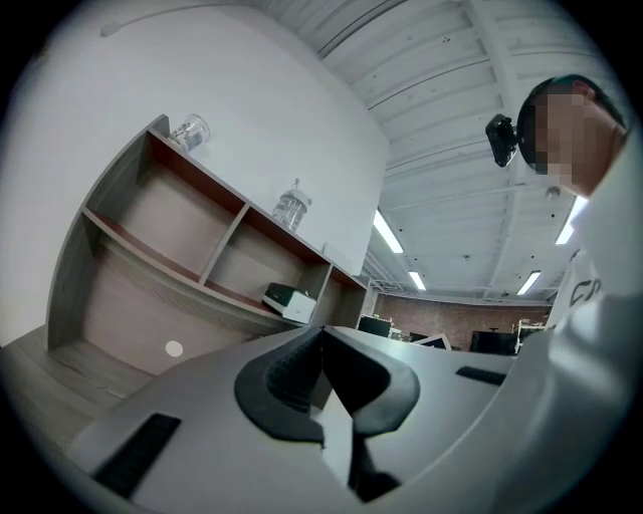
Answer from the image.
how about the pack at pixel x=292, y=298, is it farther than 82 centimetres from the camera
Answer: no
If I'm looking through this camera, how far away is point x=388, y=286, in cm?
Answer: roughly 533.3 centimetres
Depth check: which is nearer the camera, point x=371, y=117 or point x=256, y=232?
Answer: point x=256, y=232
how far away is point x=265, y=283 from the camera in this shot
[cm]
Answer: roughly 47.9 centimetres
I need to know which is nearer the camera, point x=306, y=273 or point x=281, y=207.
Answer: point x=281, y=207
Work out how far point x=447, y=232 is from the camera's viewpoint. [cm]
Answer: roughly 217.9 centimetres
